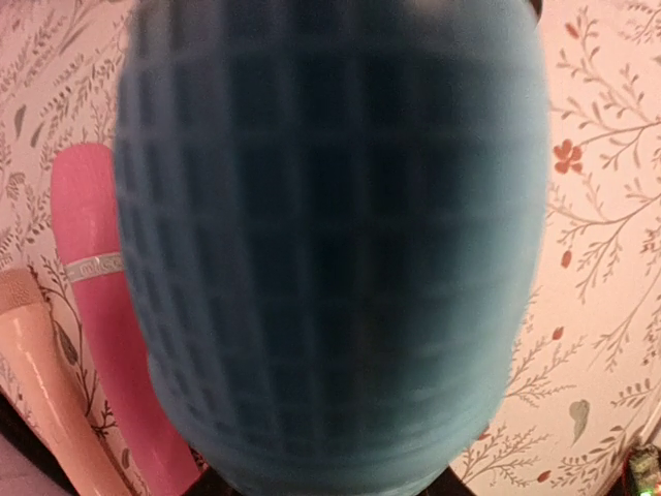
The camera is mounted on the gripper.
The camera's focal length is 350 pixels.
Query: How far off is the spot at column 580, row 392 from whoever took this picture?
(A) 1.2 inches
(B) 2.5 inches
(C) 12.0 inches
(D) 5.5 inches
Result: (D)
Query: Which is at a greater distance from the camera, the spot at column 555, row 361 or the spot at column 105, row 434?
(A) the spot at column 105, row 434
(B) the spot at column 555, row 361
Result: (A)
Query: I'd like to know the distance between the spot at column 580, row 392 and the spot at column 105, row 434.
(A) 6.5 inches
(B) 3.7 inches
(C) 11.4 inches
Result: (C)
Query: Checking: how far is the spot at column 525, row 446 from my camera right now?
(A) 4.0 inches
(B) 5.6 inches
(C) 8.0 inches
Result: (B)
